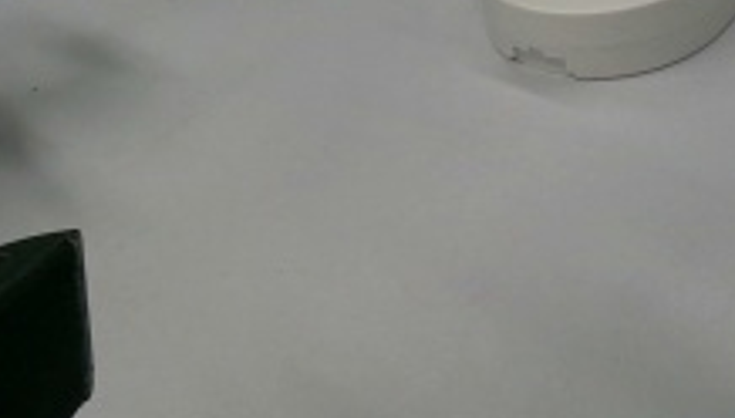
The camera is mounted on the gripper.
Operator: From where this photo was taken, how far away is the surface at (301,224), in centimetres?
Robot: 27
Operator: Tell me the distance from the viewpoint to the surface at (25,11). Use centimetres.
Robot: 49
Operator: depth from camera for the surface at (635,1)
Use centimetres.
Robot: 25
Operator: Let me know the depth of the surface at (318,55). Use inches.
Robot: 13
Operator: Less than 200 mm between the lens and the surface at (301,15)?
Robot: No.
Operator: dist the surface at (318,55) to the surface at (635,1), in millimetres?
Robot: 147
